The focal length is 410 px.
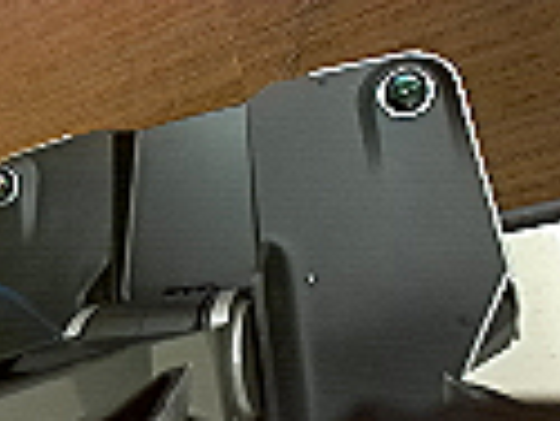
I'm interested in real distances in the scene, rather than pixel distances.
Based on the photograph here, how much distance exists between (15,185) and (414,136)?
0.518 meters

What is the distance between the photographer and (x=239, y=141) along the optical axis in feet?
1.646

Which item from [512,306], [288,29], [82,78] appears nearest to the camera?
[512,306]

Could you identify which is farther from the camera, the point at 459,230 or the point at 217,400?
the point at 459,230

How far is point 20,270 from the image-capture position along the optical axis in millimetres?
519

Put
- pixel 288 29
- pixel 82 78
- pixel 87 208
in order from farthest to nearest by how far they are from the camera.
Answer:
pixel 82 78 > pixel 288 29 > pixel 87 208

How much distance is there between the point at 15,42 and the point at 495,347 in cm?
109.7

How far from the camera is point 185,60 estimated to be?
0.784m

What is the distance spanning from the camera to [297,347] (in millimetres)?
402

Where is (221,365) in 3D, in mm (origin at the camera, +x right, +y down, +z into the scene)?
(-46, 121, 314)

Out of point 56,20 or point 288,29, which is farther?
point 56,20

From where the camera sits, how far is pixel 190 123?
535 mm

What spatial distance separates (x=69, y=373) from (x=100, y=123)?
73.5 centimetres

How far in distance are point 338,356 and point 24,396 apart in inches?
11.49

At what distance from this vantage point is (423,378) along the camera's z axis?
0.379 m

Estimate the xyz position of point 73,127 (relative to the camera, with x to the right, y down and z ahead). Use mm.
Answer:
(-438, -177, 835)

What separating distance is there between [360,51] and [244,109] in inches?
11.15

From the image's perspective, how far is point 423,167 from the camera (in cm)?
41.5

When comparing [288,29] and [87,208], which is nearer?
[87,208]

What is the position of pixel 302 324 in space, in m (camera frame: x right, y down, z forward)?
(0.022, 0.114, 0.407)

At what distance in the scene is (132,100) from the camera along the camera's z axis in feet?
2.658

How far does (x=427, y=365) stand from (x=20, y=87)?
98.8cm

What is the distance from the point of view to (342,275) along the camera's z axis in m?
0.411
